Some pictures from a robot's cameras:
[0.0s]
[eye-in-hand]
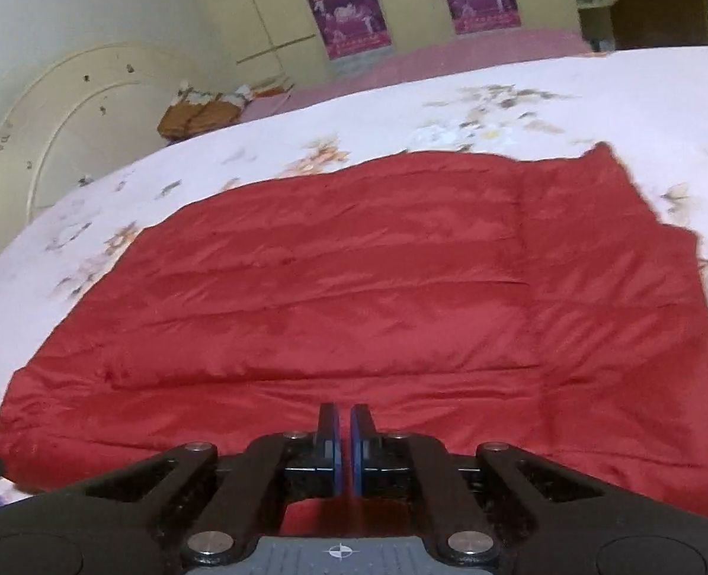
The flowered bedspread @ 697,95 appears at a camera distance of 0.409 meters.
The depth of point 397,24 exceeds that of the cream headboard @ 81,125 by 0.800 meters.
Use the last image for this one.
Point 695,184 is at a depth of 0.291 meters.
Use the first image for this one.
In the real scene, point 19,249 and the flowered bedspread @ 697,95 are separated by 1.280 meters, point to point.
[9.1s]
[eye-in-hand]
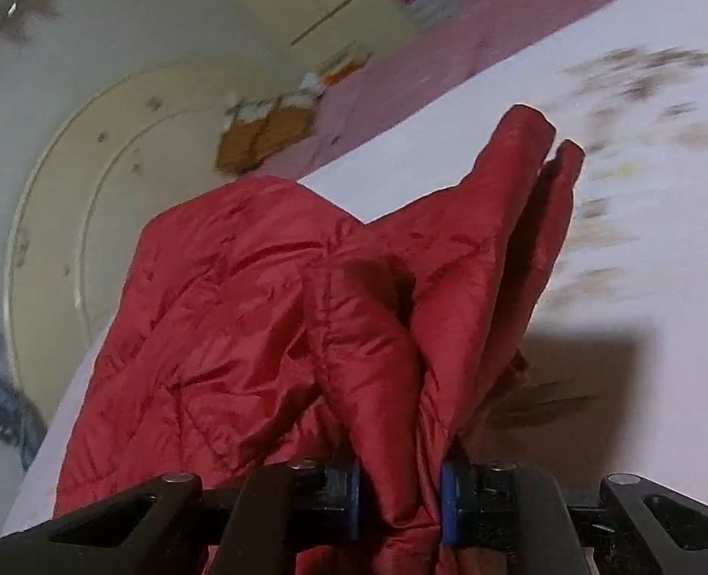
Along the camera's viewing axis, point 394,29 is 2.413 meters out.
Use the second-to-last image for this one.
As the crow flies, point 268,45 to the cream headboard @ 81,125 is 1.370 meters.
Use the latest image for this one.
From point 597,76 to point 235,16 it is 2.260 meters.
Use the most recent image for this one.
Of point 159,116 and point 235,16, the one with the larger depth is point 235,16.
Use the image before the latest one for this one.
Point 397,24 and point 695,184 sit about 2.343 meters from each other.
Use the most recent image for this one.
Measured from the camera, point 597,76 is 0.443 meters away.
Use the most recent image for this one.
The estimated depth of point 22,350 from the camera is 1.266 meters.
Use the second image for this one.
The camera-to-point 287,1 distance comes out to 2.398 meters.
